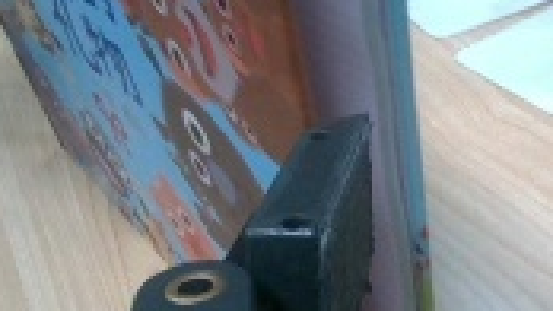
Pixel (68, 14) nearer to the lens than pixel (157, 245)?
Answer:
yep
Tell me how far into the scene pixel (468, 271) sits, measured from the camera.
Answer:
26.9 centimeters
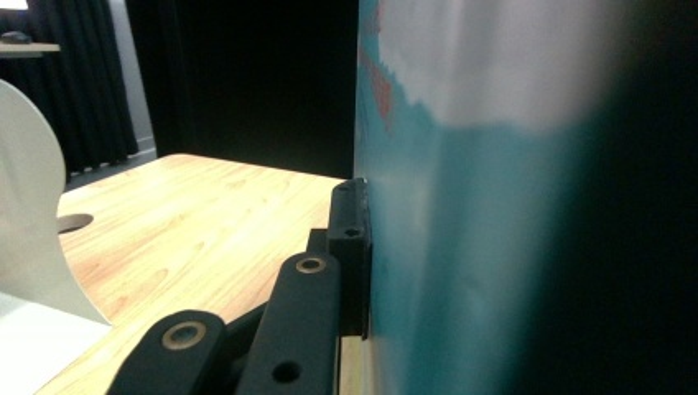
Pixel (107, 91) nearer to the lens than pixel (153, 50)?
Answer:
nope
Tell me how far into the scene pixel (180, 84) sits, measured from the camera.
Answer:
129.0 centimeters
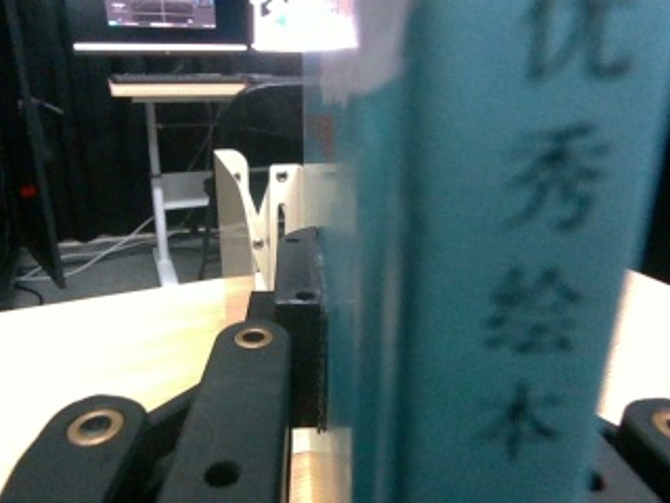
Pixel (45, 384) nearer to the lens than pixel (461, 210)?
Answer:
nope
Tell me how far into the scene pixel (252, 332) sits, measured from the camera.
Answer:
8.2 centimeters
